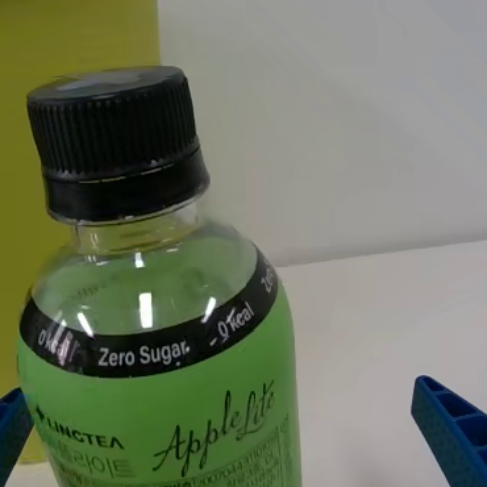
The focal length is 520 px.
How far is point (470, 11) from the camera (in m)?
0.35
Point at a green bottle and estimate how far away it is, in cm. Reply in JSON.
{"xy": [179, 417], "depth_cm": 9.2}
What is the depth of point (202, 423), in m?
0.09
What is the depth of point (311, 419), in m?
0.29
